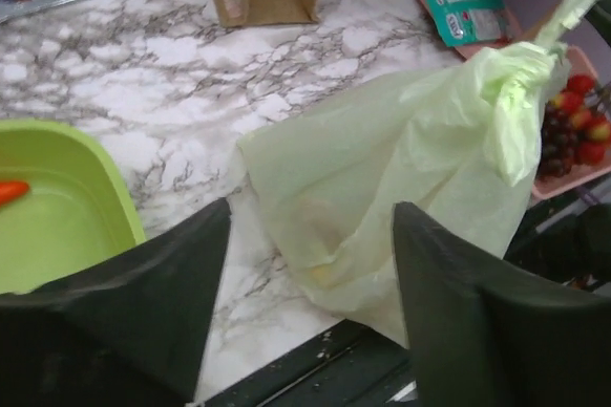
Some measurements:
to get centred horizontally in the frame, the carrot @ (5, 191) needs to go right.
To avoid the green tray @ (75, 220), the gripper should sidestep right.
